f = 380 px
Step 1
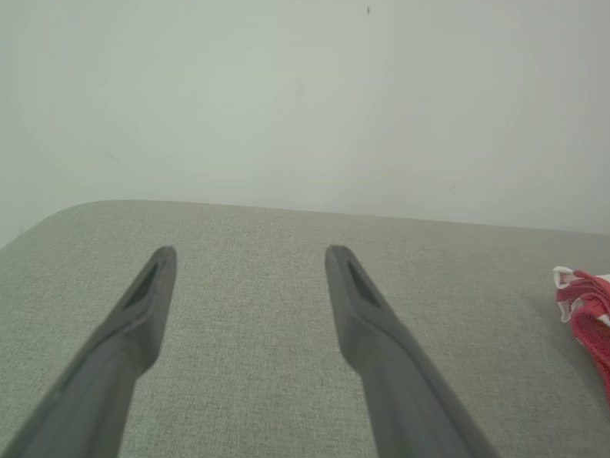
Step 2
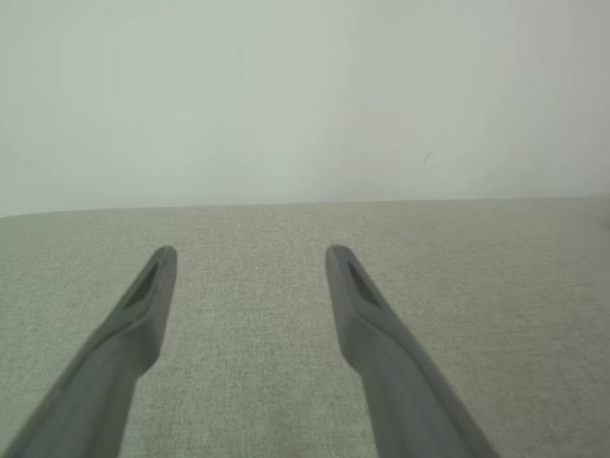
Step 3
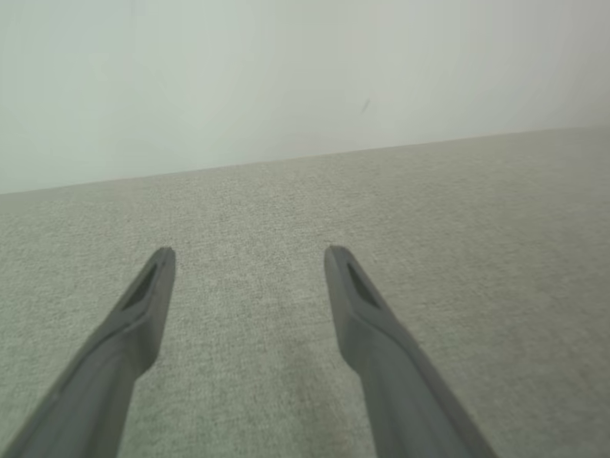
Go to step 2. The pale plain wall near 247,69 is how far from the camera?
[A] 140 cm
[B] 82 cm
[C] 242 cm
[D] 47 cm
D

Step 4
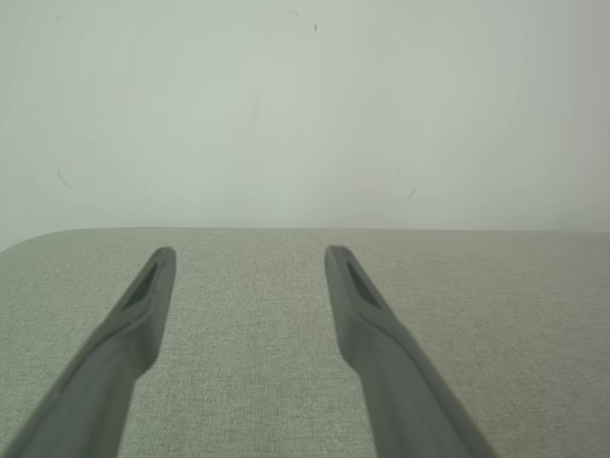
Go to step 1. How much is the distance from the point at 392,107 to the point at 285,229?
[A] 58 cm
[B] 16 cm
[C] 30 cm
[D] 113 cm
C

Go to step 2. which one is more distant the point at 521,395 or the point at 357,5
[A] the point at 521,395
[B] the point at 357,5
B

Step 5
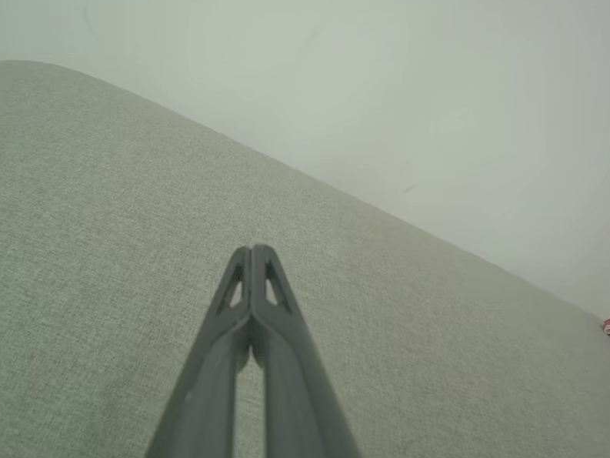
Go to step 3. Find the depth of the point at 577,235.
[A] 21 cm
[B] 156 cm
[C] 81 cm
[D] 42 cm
A

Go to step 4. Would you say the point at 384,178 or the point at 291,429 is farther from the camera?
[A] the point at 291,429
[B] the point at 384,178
B

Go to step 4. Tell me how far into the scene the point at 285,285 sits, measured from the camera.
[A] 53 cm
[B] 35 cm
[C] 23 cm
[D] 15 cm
B

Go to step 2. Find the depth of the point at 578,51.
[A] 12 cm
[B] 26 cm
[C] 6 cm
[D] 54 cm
D

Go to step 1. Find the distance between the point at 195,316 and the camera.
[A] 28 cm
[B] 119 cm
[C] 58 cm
A

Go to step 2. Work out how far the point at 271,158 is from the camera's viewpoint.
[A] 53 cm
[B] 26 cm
A

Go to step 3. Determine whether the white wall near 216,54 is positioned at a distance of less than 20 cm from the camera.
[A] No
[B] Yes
A

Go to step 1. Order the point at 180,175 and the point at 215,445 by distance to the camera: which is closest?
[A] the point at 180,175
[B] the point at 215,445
B

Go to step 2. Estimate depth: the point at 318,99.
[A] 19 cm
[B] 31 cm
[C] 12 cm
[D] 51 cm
D

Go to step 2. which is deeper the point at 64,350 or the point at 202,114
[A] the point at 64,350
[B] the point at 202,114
B

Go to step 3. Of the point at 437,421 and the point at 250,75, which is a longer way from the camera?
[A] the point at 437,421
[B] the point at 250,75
B

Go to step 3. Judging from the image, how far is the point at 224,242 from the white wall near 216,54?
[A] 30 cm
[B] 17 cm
A

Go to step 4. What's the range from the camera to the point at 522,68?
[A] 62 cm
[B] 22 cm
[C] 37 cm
A

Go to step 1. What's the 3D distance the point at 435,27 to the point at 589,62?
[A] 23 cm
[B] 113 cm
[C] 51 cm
A

